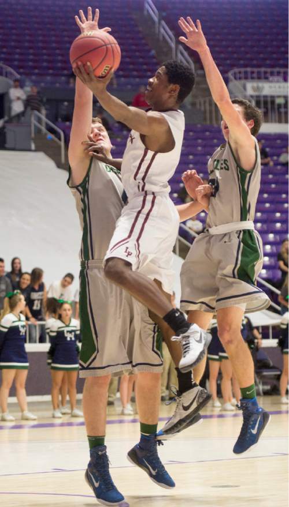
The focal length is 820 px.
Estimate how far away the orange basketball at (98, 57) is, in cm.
435.2
